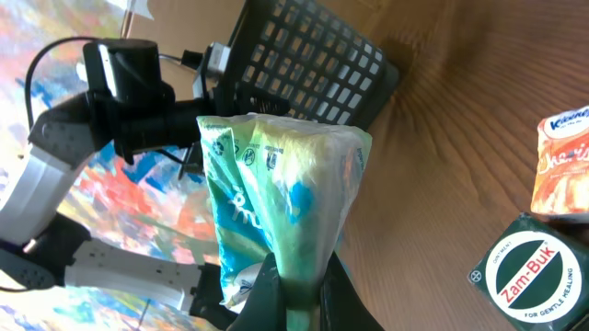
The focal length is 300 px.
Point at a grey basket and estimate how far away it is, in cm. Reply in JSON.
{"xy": [309, 60], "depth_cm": 45.9}
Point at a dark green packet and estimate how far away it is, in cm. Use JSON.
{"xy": [528, 275], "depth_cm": 18.4}
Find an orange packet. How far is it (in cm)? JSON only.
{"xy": [561, 188], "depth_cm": 18.3}
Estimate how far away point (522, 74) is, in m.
0.280
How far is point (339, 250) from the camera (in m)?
0.463
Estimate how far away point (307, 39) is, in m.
0.450
